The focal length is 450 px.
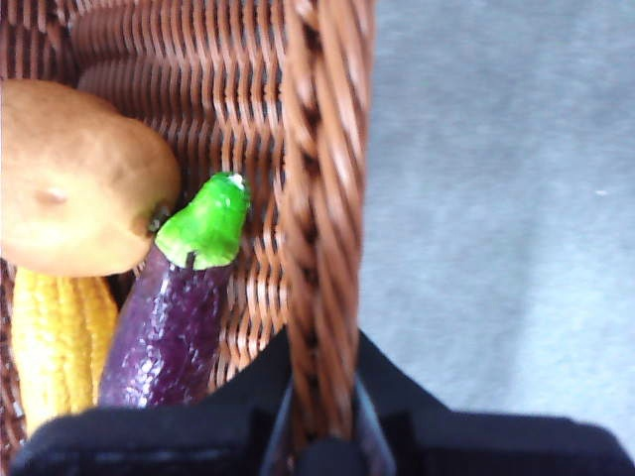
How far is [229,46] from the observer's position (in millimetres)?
161

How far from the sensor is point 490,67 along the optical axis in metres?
0.162

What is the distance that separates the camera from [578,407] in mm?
173

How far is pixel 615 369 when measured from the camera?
16.6 cm

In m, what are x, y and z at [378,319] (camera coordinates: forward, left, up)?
(0.198, -0.024, -0.037)

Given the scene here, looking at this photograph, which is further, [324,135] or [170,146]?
[170,146]

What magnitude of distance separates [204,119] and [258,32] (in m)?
0.037

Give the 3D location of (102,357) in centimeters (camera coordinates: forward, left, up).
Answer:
(17.4, 8.6, -4.7)

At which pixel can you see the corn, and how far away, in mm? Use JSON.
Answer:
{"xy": [55, 342], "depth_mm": 168}

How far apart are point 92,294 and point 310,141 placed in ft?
0.442

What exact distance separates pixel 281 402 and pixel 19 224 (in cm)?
11.2

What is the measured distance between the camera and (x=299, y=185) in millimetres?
85

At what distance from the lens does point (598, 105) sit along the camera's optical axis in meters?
0.152

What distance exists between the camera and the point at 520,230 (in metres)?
0.169

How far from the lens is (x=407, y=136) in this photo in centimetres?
17.8

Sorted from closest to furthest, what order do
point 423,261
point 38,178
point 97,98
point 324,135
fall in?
point 324,135 → point 38,178 → point 97,98 → point 423,261

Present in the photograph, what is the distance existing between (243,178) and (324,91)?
87 millimetres

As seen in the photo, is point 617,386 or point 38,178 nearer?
point 38,178

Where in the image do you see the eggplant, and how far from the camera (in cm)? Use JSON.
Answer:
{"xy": [174, 317], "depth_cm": 14.7}
